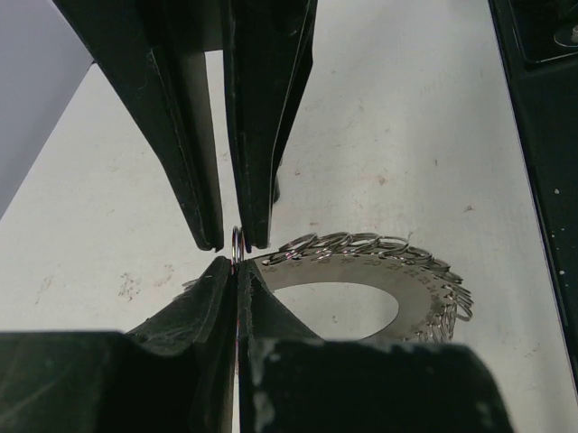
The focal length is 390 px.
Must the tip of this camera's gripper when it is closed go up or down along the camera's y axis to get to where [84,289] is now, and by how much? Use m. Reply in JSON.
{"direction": "down", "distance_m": 0.062}

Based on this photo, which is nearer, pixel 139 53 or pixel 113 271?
pixel 139 53

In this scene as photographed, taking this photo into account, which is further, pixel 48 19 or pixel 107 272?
pixel 48 19

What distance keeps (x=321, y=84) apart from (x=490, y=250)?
0.830ft

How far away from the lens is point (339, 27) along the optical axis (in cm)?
47.7

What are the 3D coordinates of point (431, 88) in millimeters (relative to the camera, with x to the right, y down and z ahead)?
(126, -114, 364)

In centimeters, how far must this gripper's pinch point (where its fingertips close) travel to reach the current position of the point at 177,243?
25.8

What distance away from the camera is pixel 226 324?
0.10 meters

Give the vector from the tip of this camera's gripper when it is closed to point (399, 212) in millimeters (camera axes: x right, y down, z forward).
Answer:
(104, -22, 160)

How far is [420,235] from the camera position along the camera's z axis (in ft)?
0.95

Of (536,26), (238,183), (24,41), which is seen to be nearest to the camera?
(238,183)

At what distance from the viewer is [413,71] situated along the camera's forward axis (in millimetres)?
385

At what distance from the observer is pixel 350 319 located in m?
0.28

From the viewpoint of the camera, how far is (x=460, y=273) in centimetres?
26.5

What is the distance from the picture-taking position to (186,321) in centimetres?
8.2

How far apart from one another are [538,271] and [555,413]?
7.9 centimetres

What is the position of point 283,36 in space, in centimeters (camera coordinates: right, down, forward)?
(-0.2, -4.3, 9.4)

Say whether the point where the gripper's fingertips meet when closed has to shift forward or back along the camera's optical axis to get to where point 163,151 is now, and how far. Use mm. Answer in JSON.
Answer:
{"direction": "back", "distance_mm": 35}

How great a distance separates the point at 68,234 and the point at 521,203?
19.31 inches

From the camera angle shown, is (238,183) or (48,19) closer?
(238,183)

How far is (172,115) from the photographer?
0.348 feet

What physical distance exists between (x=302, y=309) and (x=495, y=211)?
0.490ft

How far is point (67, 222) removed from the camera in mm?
500

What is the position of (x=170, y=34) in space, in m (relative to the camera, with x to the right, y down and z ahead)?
(-0.030, -0.046, 0.097)

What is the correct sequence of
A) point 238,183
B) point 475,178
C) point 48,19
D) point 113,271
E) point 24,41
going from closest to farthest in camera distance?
1. point 238,183
2. point 475,178
3. point 113,271
4. point 24,41
5. point 48,19

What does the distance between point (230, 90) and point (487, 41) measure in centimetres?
35.0

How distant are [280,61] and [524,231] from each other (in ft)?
0.76
